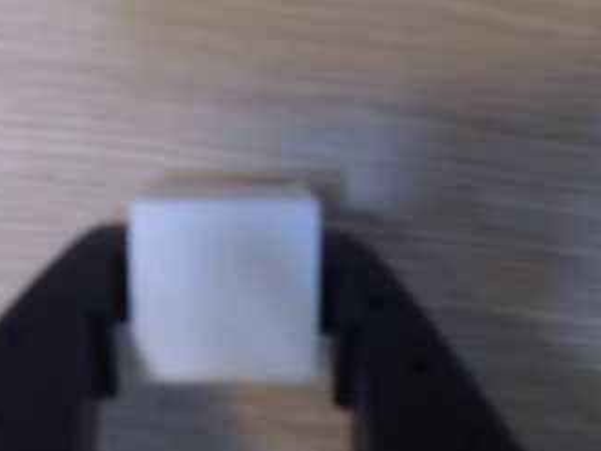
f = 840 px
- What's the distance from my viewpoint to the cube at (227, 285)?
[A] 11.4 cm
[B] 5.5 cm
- [A]
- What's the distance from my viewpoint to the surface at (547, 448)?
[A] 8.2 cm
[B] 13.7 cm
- [B]
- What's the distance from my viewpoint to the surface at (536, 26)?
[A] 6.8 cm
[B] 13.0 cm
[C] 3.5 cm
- [B]
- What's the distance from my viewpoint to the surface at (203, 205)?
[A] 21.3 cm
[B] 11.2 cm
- [B]
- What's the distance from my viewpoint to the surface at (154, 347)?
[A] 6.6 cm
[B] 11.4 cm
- [B]
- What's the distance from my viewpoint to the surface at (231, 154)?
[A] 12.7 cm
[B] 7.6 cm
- [A]
